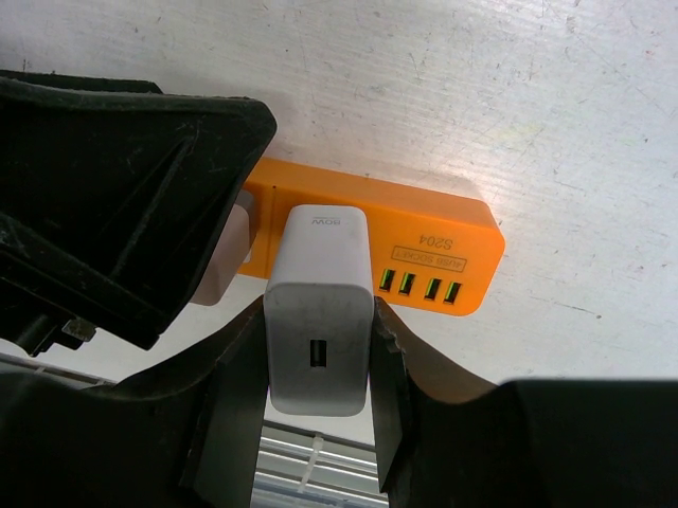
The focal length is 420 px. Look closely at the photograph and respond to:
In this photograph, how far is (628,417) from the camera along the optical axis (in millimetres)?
33

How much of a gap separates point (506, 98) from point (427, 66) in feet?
0.123

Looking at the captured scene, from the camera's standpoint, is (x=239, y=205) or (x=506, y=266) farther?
(x=506, y=266)

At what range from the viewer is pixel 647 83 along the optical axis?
0.169 m

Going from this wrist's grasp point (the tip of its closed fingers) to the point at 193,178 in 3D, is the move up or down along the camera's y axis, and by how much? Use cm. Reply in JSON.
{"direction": "up", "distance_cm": 4.1}

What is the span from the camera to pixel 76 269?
0.090m

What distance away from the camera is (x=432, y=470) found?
0.199ft

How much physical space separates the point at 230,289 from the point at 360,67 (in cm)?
14.0

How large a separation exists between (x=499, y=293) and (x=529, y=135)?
0.284 feet

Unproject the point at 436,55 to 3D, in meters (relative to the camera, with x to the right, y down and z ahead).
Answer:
(0.041, -0.085, 0.171)

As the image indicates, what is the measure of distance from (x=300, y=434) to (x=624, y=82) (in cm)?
29.3

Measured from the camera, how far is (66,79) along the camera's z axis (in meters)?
0.159

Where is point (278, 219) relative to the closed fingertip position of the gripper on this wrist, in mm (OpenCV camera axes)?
(-20, -34, 30)

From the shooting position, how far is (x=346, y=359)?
0.417ft

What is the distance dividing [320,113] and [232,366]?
0.135 m

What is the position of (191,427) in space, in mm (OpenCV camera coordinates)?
(-23, 26, 64)

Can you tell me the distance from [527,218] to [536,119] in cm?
4.8

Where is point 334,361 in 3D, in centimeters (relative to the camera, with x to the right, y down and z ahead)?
(-0.2, 3.1, 12.8)

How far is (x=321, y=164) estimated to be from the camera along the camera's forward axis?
0.199 m

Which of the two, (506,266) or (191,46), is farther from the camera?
(506,266)

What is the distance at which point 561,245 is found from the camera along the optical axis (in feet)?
0.690

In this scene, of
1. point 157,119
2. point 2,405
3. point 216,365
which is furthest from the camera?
point 157,119

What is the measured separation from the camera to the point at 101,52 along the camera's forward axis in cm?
18.1

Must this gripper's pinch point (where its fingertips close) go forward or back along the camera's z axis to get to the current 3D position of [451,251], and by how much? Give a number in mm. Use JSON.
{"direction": "forward", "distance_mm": 32}

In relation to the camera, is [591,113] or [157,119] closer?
[157,119]

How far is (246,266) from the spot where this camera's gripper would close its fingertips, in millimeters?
58

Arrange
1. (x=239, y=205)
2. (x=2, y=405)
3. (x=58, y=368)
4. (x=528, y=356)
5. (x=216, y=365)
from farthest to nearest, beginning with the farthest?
(x=58, y=368) > (x=528, y=356) > (x=239, y=205) > (x=216, y=365) > (x=2, y=405)
